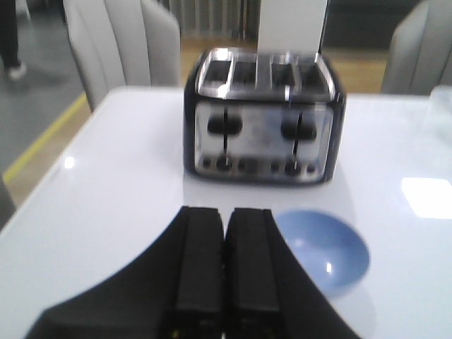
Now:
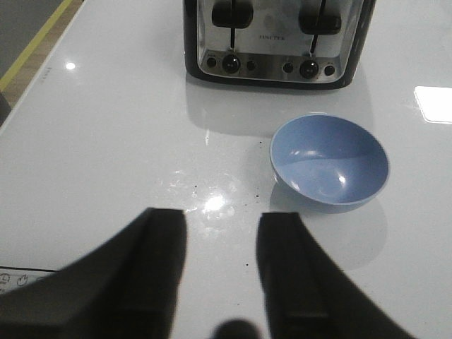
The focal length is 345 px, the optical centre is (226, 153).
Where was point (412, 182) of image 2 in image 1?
[394, 271]
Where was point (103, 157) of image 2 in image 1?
[105, 252]
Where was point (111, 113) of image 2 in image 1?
[114, 209]
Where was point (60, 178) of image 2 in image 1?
[64, 273]
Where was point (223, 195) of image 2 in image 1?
hidden
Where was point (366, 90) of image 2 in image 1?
[345, 185]
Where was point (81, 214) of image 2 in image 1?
hidden
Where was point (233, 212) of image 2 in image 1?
hidden
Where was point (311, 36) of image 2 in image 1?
[292, 143]
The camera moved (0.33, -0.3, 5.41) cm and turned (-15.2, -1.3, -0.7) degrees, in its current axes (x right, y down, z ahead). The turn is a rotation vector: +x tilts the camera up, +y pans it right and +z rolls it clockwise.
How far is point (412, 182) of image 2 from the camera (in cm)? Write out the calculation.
Same point in image 1: (394, 271)
Lens distortion: small
Without the rotation = (394, 271) rotated by (15.2, 1.3, 0.7) degrees = (394, 178)
Parallax in x = 394 - 412 = -18 px
Pixels from centre = 394 - 226 = 168 px
Depth = (focal length * move right - pixels from centre * move ahead) / parallax = (345 * 0.33 - 168 * 5.41) / (-18) = (113.85 - 908.88) / (-18) = -795.03 / (-18) = 44.2 cm
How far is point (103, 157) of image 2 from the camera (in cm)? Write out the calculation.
Same point in image 1: (105, 252)
Lens distortion: small
Without the rotation = (105, 252) rotated by (15.2, 1.3, 0.7) degrees = (118, 156)
Parallax in x = 118 - 103 = 15 px
Pixels from centre = 118 - 226 = -108 px
Depth = (focal length * move right - pixels from centre * move ahead) / parallax = (345 * 0.33 - (-108) * 5.41) / 15 = (113.85 - (-584.28)) / 15 = 698.13 / 15 = 46.5 cm
